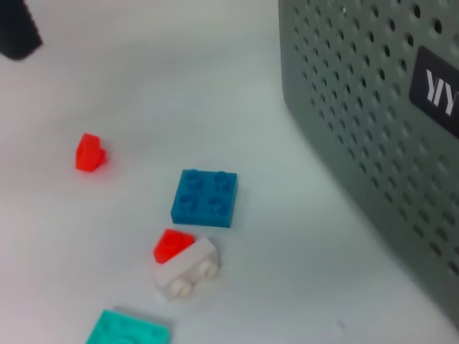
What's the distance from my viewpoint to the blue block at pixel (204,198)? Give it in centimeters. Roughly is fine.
25 centimeters
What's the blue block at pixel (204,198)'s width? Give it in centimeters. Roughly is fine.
3 centimeters
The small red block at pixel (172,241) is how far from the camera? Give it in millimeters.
237 millimeters
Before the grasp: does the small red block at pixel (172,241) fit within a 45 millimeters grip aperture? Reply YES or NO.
YES
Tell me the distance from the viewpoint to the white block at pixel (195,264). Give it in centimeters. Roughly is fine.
23 centimeters
